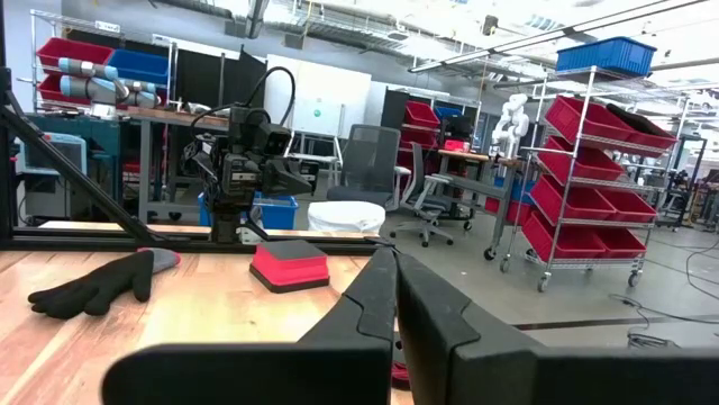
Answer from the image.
I'd like the distance from the camera to the spot at pixel (25, 68). No need to be exact. Answer in a sentence. Answer: In camera coordinates, the spot at pixel (25, 68) has a depth of 3.7 m.
Of the two, the spot at pixel (34, 352) and the spot at pixel (378, 216), which one is farther back? Answer in a sentence. Answer: Comparing the spot at pixel (34, 352) with the spot at pixel (378, 216), the object at greater depth is the spot at pixel (378, 216).
Estimate depth: the spot at pixel (443, 137). No need to be exact. Answer in a sentence. Answer: From the viewpoint of this photo, the spot at pixel (443, 137) is 4.1 m away.
How far back from the lens is the spot at pixel (534, 158)? No need to be exact. Answer in a sentence. Answer: The estimated depth of the spot at pixel (534, 158) from the camera is 3.1 m.
From the camera's viewpoint, is the spot at pixel (545, 352) closer in than the spot at pixel (445, 34)? Write 1 for yes and 0 for no. Answer: 1
